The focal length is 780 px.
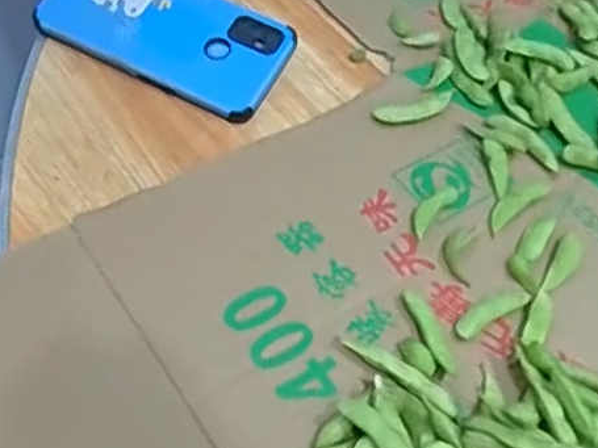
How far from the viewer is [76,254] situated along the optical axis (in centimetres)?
39.0

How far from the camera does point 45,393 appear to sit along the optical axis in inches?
13.85

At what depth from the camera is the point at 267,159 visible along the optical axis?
462 mm

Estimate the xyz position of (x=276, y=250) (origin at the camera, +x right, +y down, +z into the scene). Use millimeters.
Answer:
(-12, 14, 420)

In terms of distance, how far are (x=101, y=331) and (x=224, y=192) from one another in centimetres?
11.1

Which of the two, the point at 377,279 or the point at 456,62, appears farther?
the point at 456,62

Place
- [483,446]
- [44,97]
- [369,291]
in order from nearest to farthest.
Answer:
[483,446]
[369,291]
[44,97]

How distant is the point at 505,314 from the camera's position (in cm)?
41.5

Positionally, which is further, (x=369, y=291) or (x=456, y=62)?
(x=456, y=62)

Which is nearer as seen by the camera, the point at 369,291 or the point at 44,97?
the point at 369,291

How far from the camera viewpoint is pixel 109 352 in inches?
14.43

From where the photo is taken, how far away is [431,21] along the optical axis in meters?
0.553

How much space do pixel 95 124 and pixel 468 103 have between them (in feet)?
0.771

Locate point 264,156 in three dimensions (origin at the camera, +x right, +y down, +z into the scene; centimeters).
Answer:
(-2.1, -4.0, 46.4)

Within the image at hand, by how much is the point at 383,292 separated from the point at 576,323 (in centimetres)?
10.1

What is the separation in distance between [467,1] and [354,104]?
0.150m

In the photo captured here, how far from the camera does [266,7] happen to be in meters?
0.548

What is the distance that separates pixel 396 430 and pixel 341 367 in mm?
46

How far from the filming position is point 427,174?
1.535ft

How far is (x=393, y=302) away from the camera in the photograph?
0.415 metres

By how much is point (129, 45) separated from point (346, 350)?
0.791 feet

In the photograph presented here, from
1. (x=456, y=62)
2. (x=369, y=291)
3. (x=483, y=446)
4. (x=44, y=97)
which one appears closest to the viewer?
(x=483, y=446)

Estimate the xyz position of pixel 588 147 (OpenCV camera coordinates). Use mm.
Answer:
(174, -46, 483)
